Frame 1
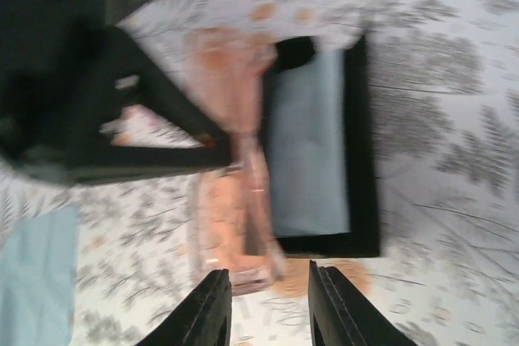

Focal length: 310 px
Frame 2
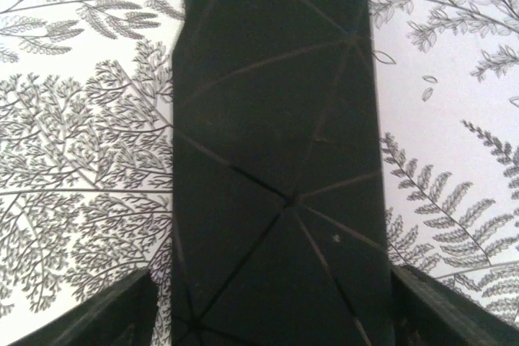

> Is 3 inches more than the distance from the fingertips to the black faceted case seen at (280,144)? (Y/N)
Y
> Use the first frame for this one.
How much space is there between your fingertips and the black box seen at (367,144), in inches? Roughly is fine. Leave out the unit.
6
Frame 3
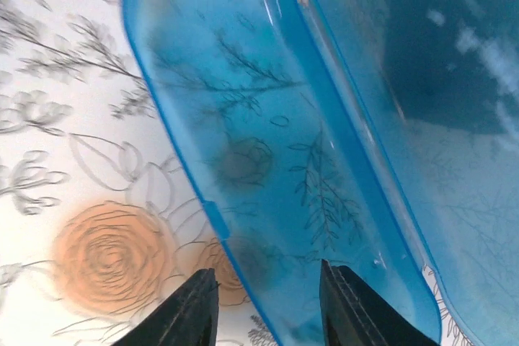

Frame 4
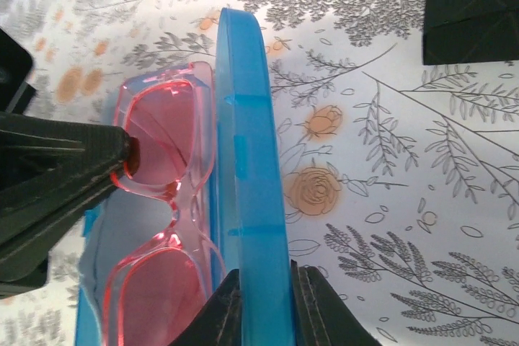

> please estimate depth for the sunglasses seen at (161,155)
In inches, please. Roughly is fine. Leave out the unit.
5
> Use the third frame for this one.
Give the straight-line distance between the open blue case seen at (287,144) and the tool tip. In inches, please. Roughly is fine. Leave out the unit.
2
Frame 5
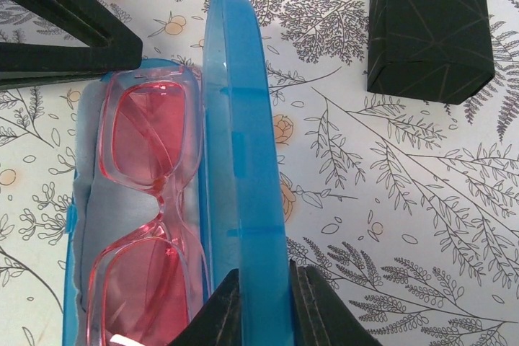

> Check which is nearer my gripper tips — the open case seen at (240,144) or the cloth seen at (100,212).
open case
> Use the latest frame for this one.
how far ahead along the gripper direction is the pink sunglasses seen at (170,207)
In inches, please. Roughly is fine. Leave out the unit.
1
